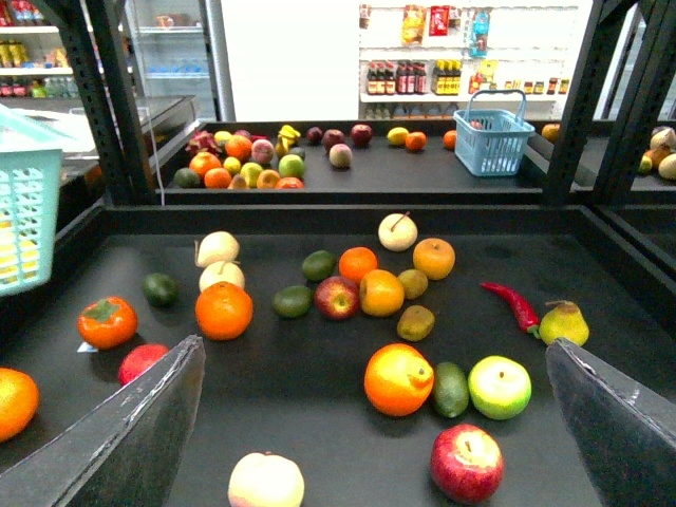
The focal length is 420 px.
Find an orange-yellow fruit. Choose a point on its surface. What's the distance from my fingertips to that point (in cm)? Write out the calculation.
Where the fingertips would meet: pixel (370, 353), depth: about 10.0 cm
Orange-yellow fruit: pixel (398, 378), depth: about 55.3 cm
Forward = object depth - fingertip depth = 55.3 - 10.0 = 45.3 cm
Right of the fingertips: about 7.2 cm
Down from the fingertips: about 13.5 cm
Distance = sqrt(forward^2 + right^2 + down^2) = sqrt(45.3^2 + 7.2^2 + 13.5^2) = 47.8 cm
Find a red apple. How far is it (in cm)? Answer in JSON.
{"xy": [466, 463], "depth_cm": 46.5}
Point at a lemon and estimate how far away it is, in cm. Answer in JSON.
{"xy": [397, 136], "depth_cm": 168.5}
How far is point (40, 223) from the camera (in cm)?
51.3
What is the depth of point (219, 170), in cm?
126.9
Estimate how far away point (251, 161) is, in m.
1.519
